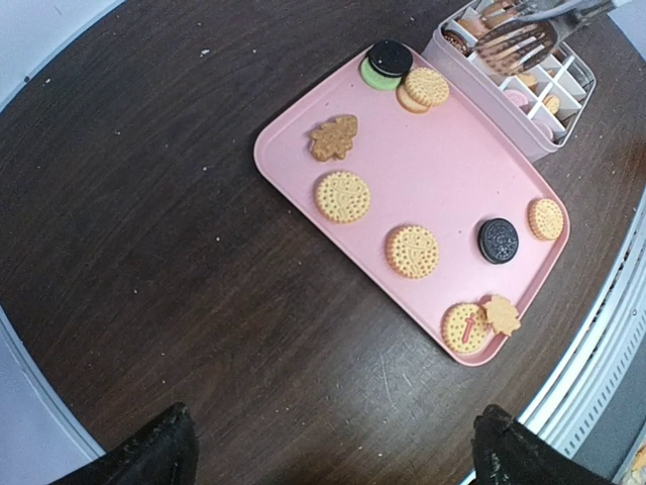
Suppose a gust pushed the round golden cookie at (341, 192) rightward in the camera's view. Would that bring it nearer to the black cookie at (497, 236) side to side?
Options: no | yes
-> yes
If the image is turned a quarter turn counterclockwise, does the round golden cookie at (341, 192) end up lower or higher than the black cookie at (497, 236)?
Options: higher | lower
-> lower
